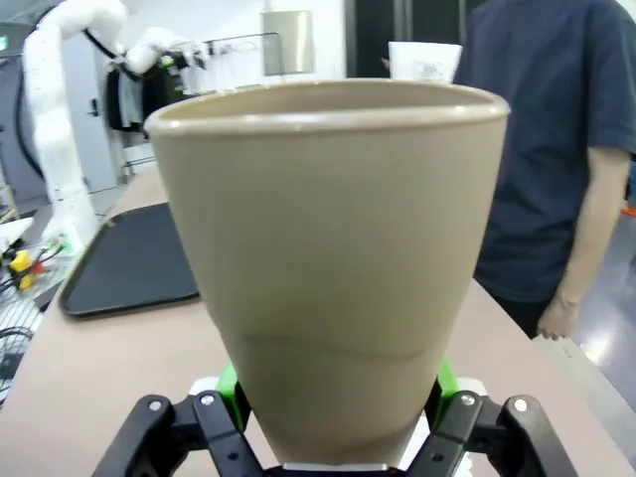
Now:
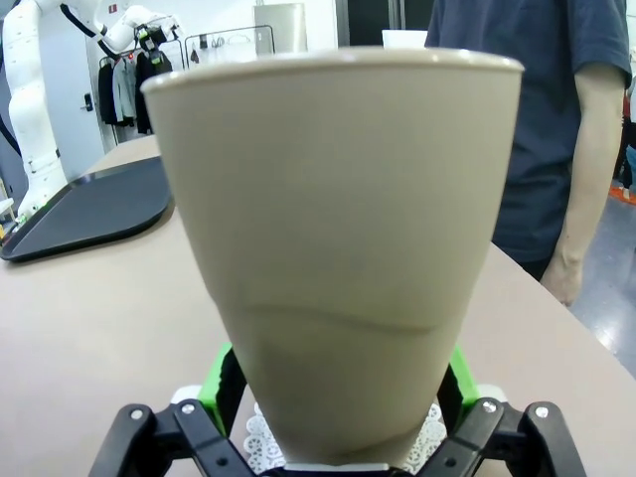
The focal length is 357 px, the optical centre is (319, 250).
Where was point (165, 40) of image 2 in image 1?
[186, 64]
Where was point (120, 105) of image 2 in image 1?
[127, 112]
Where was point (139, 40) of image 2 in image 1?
[162, 65]
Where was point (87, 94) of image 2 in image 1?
[94, 100]
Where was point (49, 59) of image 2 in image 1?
hidden
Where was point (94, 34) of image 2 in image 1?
[115, 56]
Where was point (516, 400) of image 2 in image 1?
hidden
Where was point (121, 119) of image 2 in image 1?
[128, 125]
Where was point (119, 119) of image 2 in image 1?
[126, 125]
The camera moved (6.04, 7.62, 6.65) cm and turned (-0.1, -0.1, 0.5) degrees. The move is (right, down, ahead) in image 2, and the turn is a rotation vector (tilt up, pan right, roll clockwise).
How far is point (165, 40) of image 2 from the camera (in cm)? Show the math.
Same point in image 1: (186, 64)
Lens distortion: too large to triangulate
Depth by eye ≈ 92.5 cm
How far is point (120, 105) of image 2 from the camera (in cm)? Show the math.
Same point in image 1: (127, 112)
Lens distortion: too large to triangulate
Depth by eye ≈ 339.9 cm
